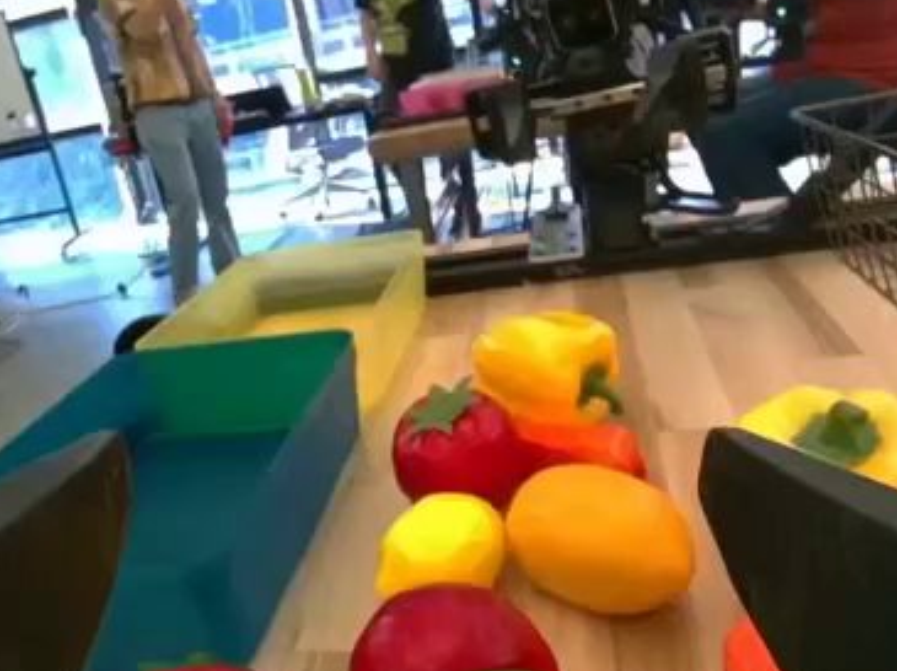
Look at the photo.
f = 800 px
Query: On which side of the red fruit @ 446,632 does the gripper appear in the picture, right or left? Return JSON.
Result: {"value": "left"}
Query: what vertical direction in the picture gets the gripper away from the red fruit @ 446,632, down or up? Return JSON.
Result: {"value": "up"}
